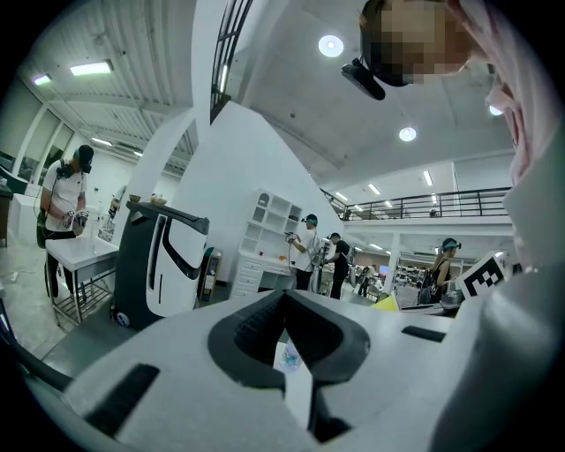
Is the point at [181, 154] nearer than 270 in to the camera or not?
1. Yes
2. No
1. Yes
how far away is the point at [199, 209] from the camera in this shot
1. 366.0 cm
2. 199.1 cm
2. 199.1 cm
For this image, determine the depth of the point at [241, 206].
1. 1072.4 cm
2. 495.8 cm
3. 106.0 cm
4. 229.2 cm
4. 229.2 cm
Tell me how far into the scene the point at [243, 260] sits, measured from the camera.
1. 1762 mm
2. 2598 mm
1. 1762 mm
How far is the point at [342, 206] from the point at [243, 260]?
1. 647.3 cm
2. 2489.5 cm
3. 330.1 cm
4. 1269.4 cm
1. 647.3 cm
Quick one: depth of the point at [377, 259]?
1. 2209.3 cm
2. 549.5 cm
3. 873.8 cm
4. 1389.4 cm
2. 549.5 cm
